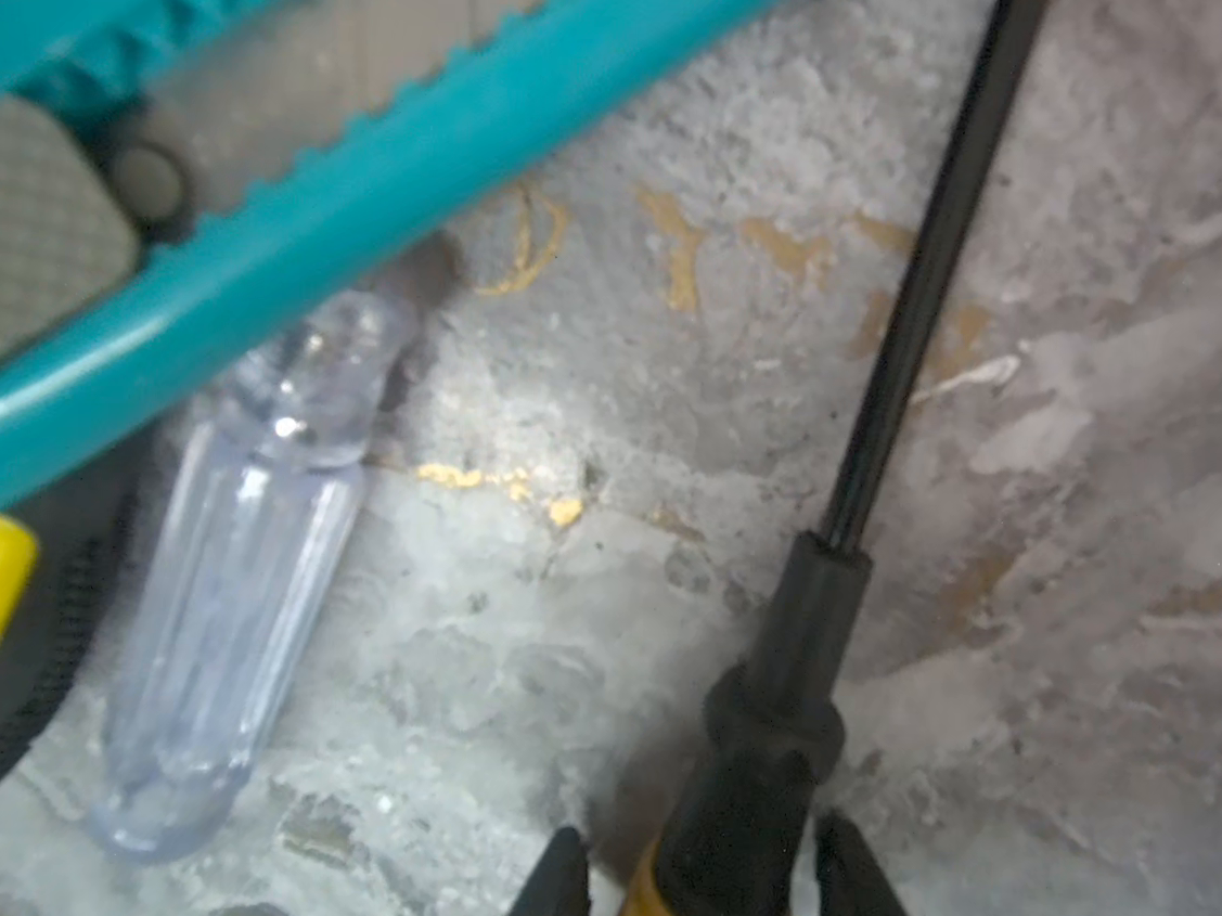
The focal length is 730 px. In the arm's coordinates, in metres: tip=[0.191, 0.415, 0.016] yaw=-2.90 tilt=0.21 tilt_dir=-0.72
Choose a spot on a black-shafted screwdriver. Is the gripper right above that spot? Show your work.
Black-shafted screwdriver: at (797, 672)
Where the gripper would land: (692, 865)
Error right in the picture ≈ 0.013 m
Error up in the picture ≈ 0.030 m
Picture right, in the arm's axes = (cos(yaw), sin(yaw)) = (cos(-2.90), sin(-2.90)) = (-0.971, -0.239)
Picture up, in the arm's axes = (-sin(yaw), cos(yaw)) = (0.239, -0.971)
Move = error right × picture right + error up × picture up = 0.013 × (-0.971, -0.239) + 0.030 × (0.239, -0.971) = (-0.005, -0.032) m
New position = tip + move = (0.191, 0.415) + (-0.005, -0.032) = (0.186, 0.383) m
Length of the move = √((-0.005)² + (-0.032)²) = 0.032 m
Lined up (within 0.02 m)? 0.032 ≥ 0.02, so no
